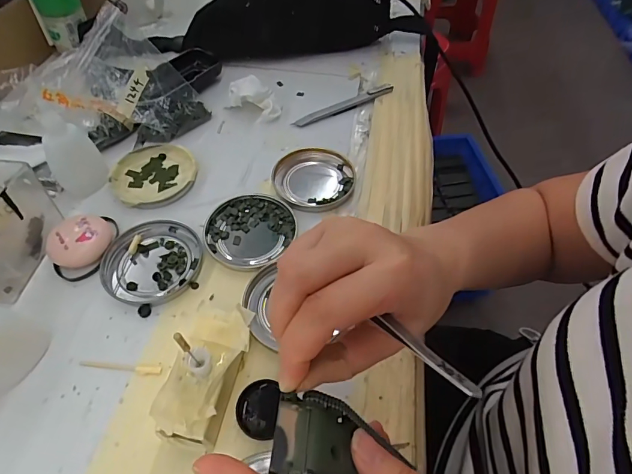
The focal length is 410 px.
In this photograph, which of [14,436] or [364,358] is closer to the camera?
[364,358]

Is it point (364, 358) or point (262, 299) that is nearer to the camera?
point (364, 358)

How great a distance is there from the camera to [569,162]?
1.799 meters

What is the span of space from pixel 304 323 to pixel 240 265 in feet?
0.566

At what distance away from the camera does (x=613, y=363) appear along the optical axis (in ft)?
0.717

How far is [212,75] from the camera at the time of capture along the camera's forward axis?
49.6 cm

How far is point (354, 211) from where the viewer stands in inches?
14.85

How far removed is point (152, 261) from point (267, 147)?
169mm

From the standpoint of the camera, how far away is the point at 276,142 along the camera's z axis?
42.9 cm

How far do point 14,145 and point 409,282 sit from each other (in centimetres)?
43.4

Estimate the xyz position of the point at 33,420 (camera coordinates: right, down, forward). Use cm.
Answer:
(-18.5, 12.0, 26.7)

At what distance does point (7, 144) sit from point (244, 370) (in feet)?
1.150

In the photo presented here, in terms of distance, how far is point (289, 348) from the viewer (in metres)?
0.180

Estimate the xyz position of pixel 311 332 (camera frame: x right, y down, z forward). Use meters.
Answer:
(-0.002, 0.041, 0.176)

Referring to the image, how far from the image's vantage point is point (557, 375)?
0.240 m

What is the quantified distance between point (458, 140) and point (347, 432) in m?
1.106

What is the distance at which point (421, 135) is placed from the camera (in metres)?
0.432

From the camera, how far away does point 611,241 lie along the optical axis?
290 millimetres

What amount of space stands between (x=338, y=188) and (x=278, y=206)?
0.062 metres

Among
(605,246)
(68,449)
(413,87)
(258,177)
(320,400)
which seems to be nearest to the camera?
(320,400)

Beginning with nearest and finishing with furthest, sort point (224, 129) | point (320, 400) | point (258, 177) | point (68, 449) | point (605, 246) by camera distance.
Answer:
1. point (320, 400)
2. point (68, 449)
3. point (605, 246)
4. point (258, 177)
5. point (224, 129)

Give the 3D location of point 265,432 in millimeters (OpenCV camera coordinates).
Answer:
(-33, 125, 265)

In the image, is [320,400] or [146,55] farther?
[146,55]
